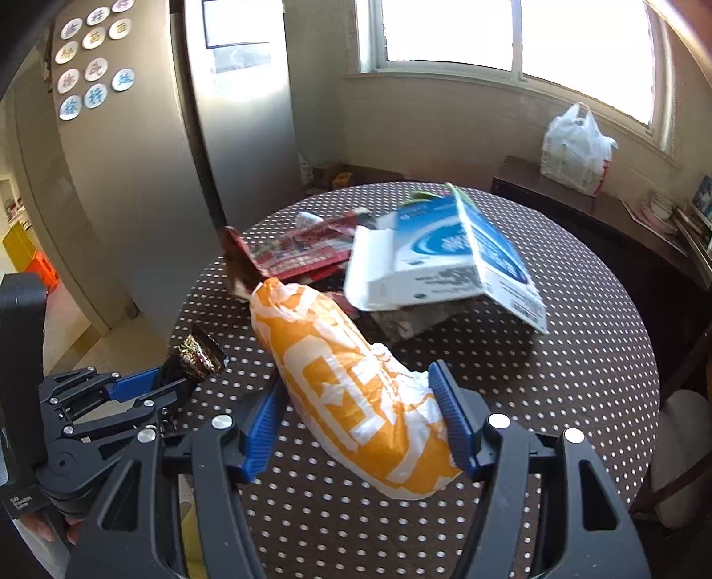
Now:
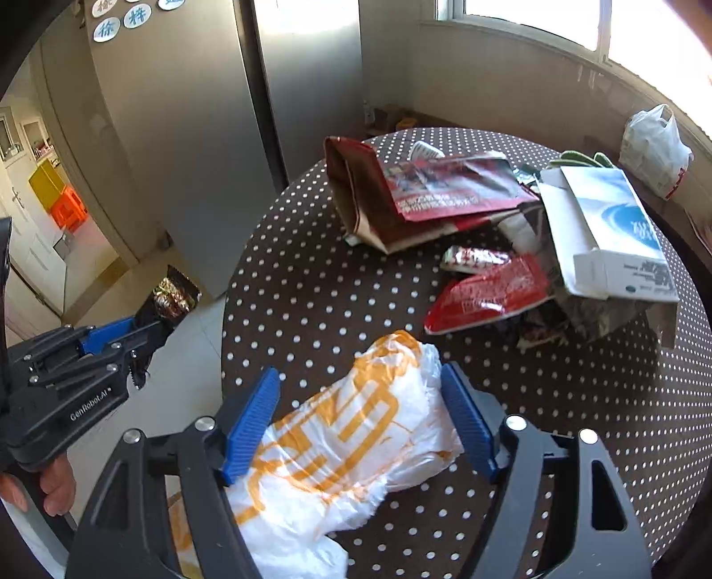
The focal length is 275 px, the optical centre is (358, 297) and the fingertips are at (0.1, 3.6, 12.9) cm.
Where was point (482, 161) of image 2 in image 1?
[345, 220]
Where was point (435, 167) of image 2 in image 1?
[303, 234]
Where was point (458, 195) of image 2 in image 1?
[317, 254]
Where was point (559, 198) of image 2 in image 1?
[373, 240]
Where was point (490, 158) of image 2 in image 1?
[353, 215]
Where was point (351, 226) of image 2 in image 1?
[232, 291]
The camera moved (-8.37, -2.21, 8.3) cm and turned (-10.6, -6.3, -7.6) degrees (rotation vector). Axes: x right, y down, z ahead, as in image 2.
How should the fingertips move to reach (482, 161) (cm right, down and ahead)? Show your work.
Match in image 1: (345, 220)
Lens distortion: too large to triangulate
Depth by eye ≈ 22.1 cm
Right of the camera ≈ 11.9 cm
Down from the camera ≈ -13.2 cm
Offset = (right, down, depth) - fingertips = (11.9, -13.2, 22.1) - (0.1, 3.6, 12.9) = (11.8, -16.8, 9.2) cm
Between the fingers? no
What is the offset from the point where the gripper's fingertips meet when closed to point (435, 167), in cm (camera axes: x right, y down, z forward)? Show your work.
Match in image 1: (303, 234)
Lens distortion: too large to triangulate
Depth by eye ≈ 22.0 cm
Right of the camera ≈ 6.9 cm
Down from the camera ≈ -11.7 cm
Offset = (right, down, depth) - fingertips = (6.9, -11.7, 22.0) - (0.1, 3.6, 12.9) = (6.8, -15.3, 9.1) cm
Between the fingers? no
